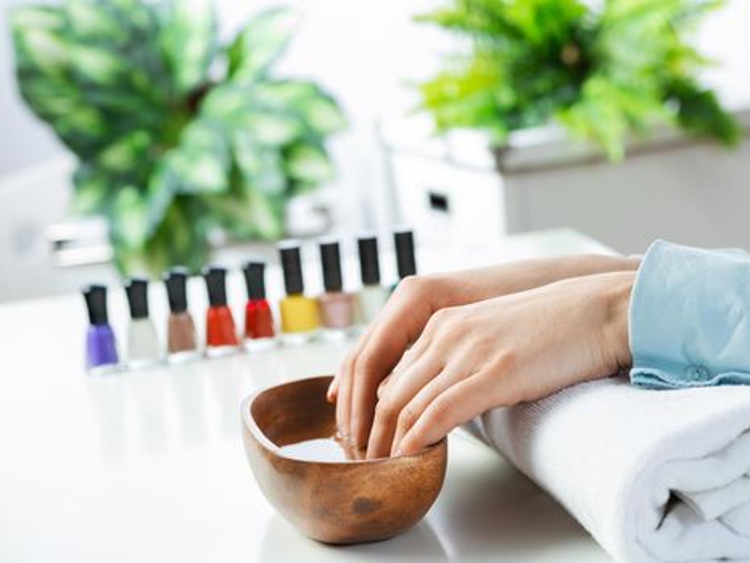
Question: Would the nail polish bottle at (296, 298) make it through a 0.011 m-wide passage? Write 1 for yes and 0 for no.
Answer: 0

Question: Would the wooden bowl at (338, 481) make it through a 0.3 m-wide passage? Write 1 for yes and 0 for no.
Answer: 1

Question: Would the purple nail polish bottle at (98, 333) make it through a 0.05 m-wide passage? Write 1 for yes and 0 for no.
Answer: 1

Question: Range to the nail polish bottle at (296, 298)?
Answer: About 155.3 cm from the camera.

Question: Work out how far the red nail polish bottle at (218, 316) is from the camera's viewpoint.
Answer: Looks like 152.9 cm.

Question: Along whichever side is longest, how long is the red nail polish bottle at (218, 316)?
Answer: Around 7.0 cm, longest side.

